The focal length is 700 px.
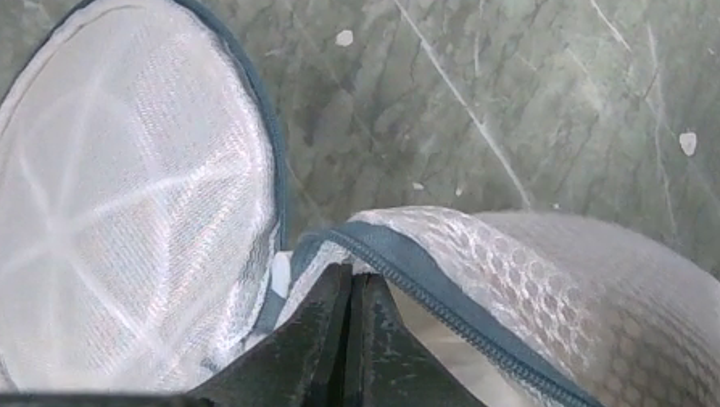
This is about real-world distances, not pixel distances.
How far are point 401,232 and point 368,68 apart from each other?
0.167 m

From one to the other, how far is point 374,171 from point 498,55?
0.242ft

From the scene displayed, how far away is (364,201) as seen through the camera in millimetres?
288

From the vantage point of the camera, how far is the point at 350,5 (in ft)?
0.951

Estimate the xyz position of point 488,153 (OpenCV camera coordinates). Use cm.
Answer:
(5.5, -2.1, 29.5)

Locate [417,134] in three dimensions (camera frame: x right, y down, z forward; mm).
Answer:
(25, -29, 292)

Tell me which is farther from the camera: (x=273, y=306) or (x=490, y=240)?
(x=273, y=306)

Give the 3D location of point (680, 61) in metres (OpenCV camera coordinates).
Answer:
(0.145, -0.064, 0.306)

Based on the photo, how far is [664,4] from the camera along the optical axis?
30.6cm

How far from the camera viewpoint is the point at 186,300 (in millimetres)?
177

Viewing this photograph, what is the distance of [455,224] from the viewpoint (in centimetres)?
13.6

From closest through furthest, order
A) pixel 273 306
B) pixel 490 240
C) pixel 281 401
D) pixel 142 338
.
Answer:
1. pixel 281 401
2. pixel 490 240
3. pixel 273 306
4. pixel 142 338

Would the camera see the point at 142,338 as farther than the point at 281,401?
Yes

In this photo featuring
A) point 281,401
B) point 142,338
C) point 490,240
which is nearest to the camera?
point 281,401

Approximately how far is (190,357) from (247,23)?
157 millimetres

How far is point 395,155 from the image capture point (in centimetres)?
29.0

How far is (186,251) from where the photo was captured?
0.579 feet

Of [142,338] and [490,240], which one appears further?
[142,338]

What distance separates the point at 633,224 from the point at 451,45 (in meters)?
0.112

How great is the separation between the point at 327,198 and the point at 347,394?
0.204 meters

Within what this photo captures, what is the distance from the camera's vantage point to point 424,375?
0.087 metres

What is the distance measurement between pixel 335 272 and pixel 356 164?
0.156 metres

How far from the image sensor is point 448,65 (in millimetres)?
294
